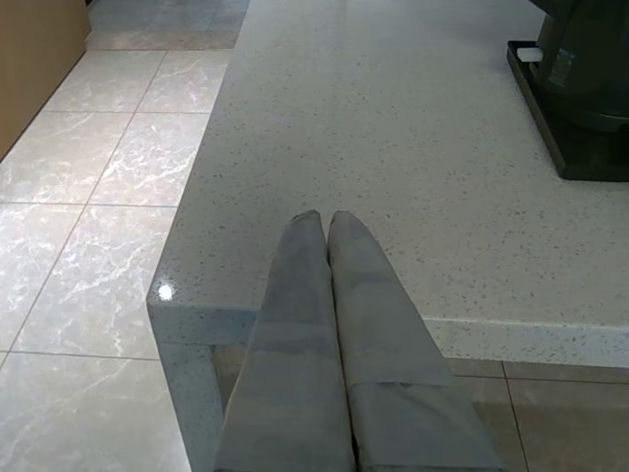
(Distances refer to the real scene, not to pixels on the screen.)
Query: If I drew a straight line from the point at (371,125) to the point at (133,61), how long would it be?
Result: 95.1 in
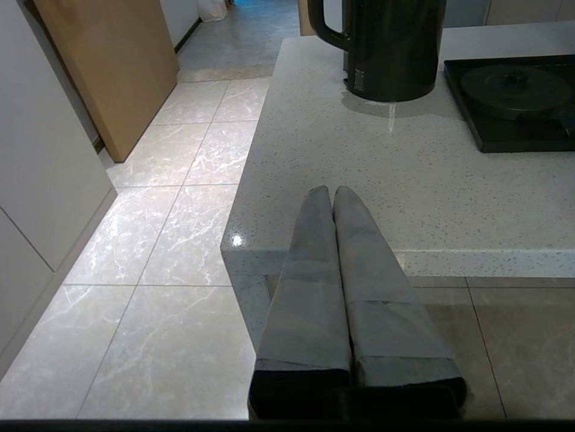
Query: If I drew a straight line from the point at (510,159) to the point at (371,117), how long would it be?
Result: 7.3 in
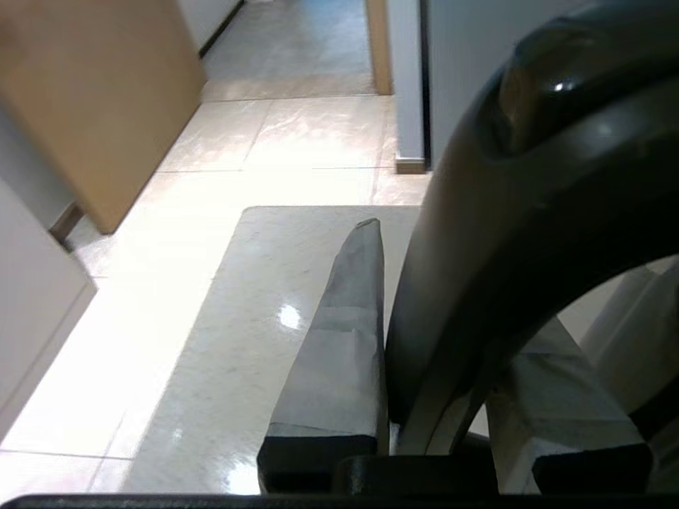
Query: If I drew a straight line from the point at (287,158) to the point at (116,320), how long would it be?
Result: 39.5 in
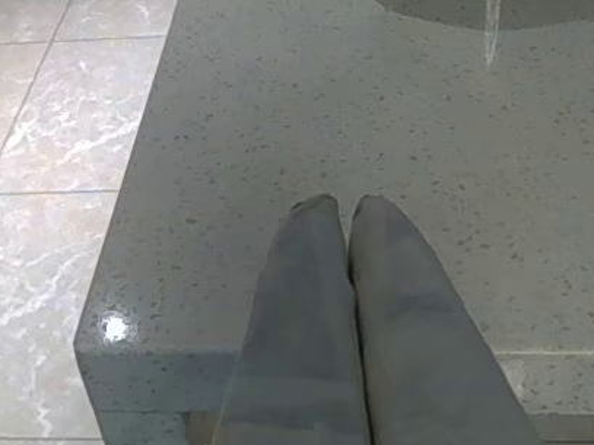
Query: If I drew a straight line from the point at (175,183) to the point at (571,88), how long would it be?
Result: 8.5 in
